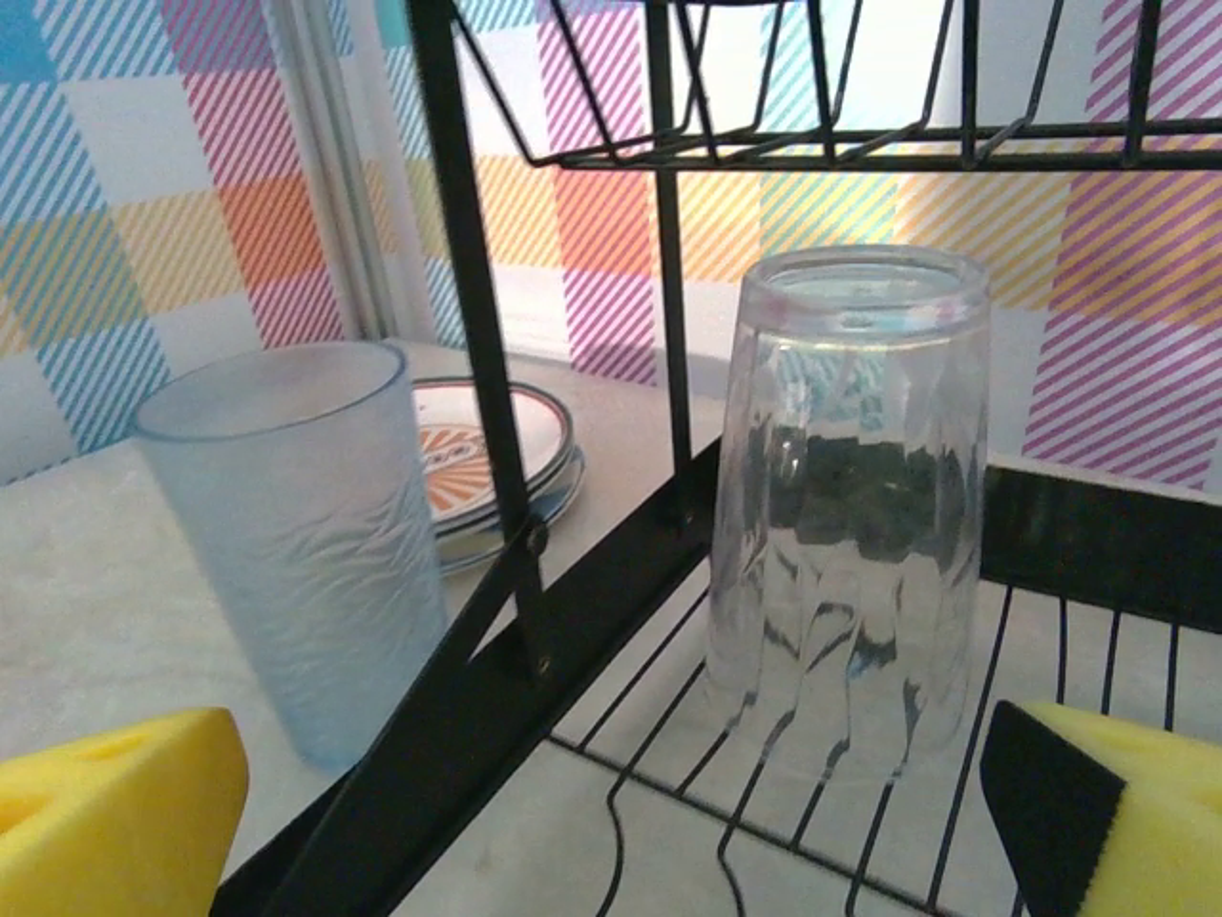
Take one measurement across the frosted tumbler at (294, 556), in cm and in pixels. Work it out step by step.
Actual size ≈ 7.0 cm
Endpoints: (217, 595), (422, 492)
Size in the image = sqrt((422 - 217)^2 + (595 - 492)^2) = 229 px
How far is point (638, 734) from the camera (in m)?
0.273
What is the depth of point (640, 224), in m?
0.544
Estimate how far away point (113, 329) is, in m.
0.600
